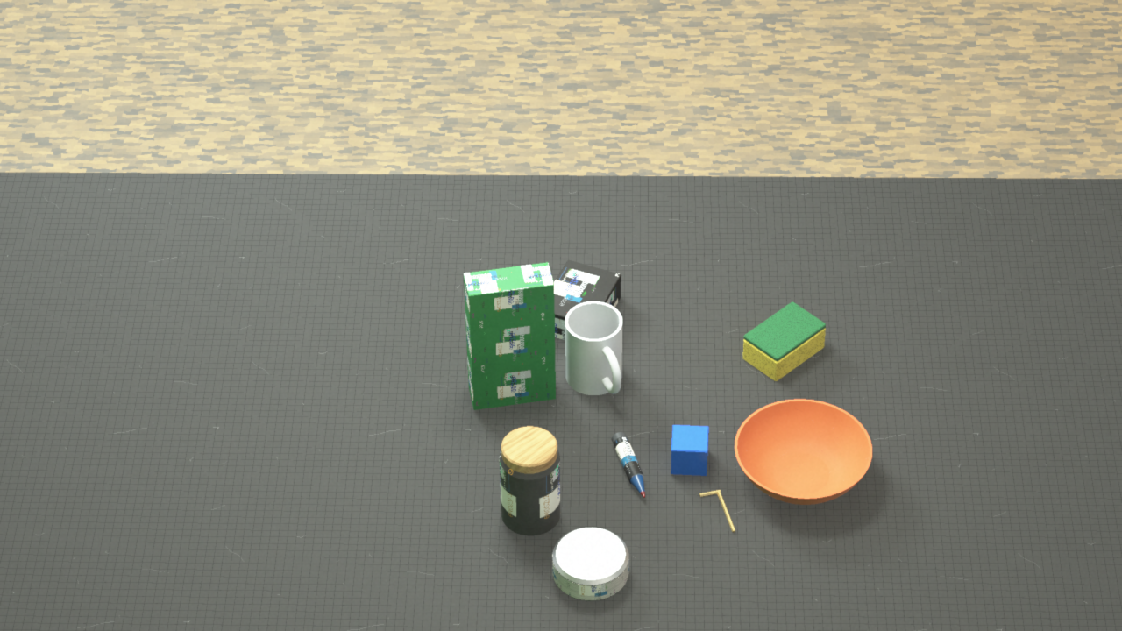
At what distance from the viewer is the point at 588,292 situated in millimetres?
3422

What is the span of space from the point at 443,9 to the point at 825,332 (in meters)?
2.10

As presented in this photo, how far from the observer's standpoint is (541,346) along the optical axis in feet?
10.77

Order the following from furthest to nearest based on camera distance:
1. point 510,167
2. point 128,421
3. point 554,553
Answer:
point 510,167
point 128,421
point 554,553

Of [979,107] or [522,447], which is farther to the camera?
[979,107]

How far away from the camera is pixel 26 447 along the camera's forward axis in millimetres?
3297

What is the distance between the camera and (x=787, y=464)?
326.1 centimetres

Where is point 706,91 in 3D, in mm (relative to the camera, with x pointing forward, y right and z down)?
(5138, 265, -409)

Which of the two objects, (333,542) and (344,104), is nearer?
(333,542)

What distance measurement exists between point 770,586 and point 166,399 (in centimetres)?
76.4

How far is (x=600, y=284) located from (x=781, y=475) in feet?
1.16

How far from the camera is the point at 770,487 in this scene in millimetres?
3229

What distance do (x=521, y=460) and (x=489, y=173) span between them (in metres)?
1.91

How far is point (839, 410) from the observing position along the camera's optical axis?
326.3 cm

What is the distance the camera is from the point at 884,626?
308.8cm

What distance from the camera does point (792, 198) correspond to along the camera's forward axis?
3604mm

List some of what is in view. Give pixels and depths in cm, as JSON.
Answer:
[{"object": "hex key", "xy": [723, 506], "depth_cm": 321.4}, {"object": "cube", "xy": [689, 450], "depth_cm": 322.6}]

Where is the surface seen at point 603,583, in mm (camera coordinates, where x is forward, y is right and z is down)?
(3096, 47, 294)
